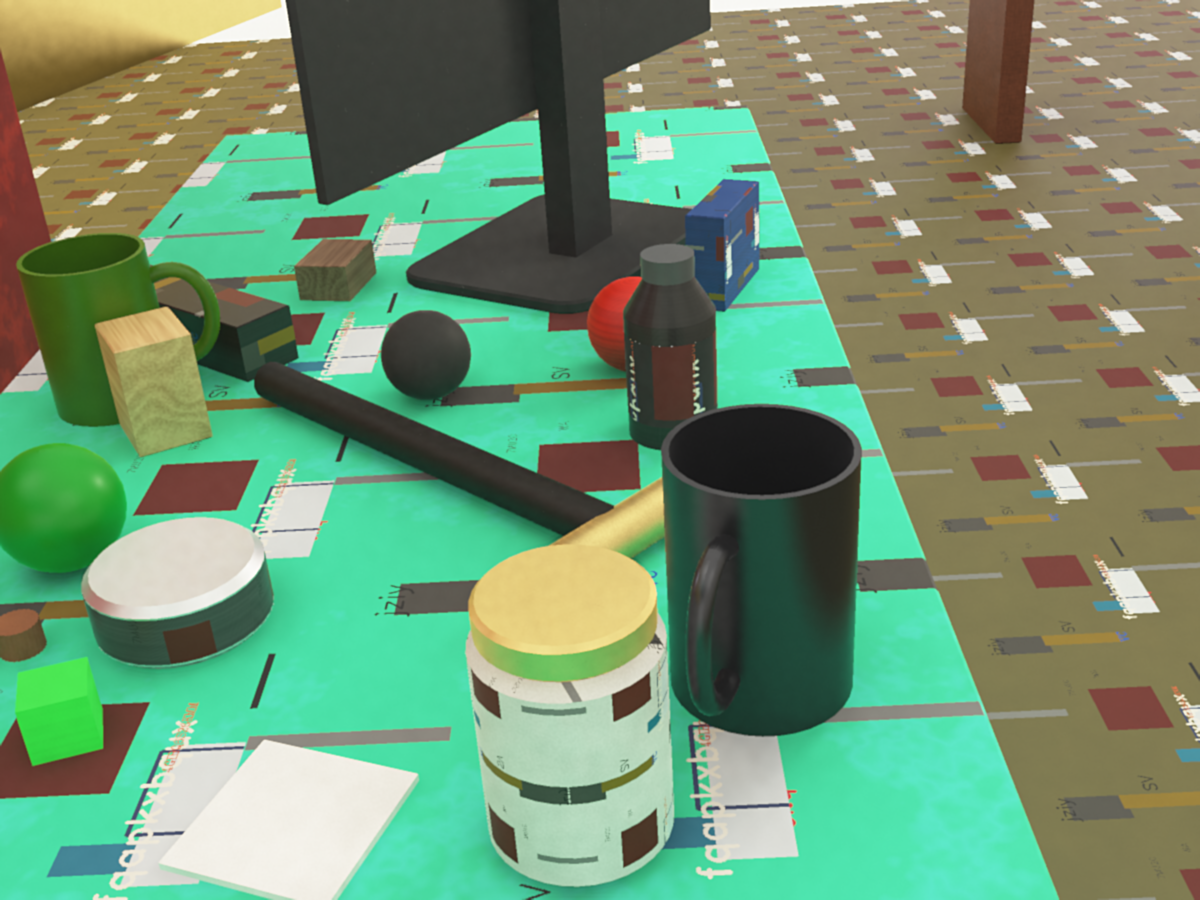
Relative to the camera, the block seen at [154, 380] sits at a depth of 799 mm.
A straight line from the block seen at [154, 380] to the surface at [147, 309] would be 70 mm long.
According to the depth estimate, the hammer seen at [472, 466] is 735 mm from the camera.
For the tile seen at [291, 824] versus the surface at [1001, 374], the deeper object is the surface at [1001, 374].
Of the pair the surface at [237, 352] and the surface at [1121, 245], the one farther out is the surface at [1121, 245].
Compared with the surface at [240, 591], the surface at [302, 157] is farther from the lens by 744 mm.
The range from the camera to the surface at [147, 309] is 847 mm.
